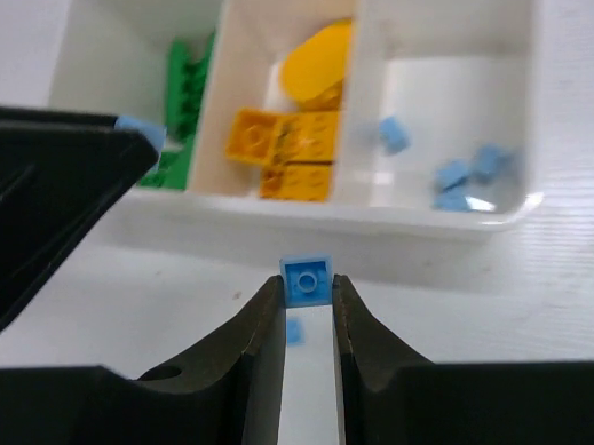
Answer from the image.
Operator: If I tell a helper to swap the tiny light blue brick at (490, 157) with the small light blue lego at (307, 273), in which direction would they carry the tiny light blue brick at (490, 157) across the image, right or left?
Robot: left
Operator: If you scanned the image starting at its left edge, which would you reach last, the tiny light blue brick at (490, 157) or the small light blue lego at (307, 273)?
Robot: the tiny light blue brick
Operator: If a banner gradually covered the image from the top down, which of the tiny light blue brick at (490, 157) or the small light blue lego at (307, 273) would be hidden first?
Robot: the tiny light blue brick
